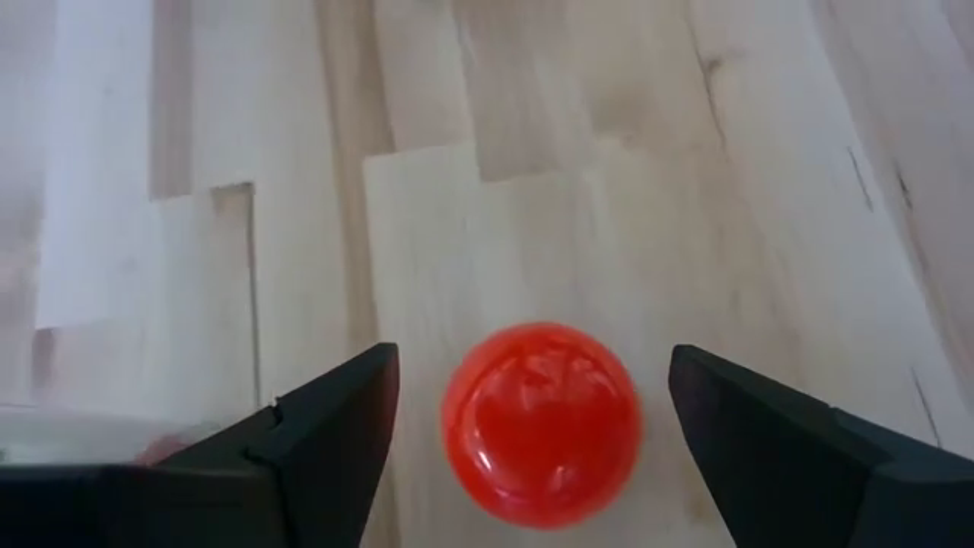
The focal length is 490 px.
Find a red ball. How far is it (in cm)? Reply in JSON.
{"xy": [539, 413], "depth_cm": 12.3}
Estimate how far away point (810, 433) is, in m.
0.07
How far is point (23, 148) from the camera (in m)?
0.20
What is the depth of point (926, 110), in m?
0.17
